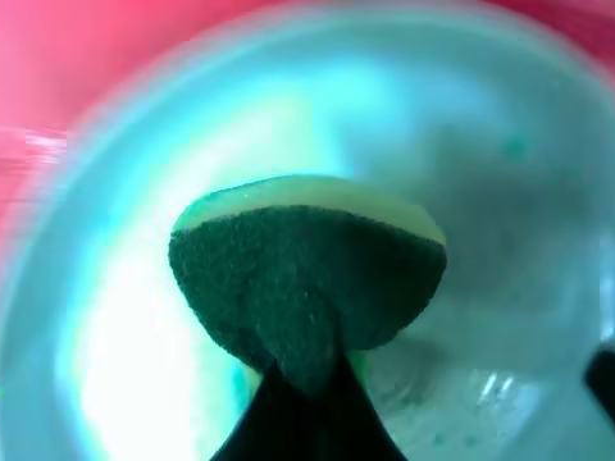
From the camera, how far is the green-and-yellow sponge seen at (x=306, y=275), in mm? Roughly is fine.

around 81 millimetres

From the camera, how far is point (x=118, y=161), in mm? Roughly is fine.

around 108 millimetres

From the camera, how far is point (x=40, y=343), in mm? Roughly is fine.

around 116 millimetres

From the camera, how far is point (x=101, y=275), in mm? Roughly is fine.

around 114 millimetres

From the camera, how far is point (x=192, y=269), in mm? Roughly is fine.

around 85 millimetres

From the camera, how far is point (x=206, y=407), in mm? Roughly is fine.

around 129 millimetres

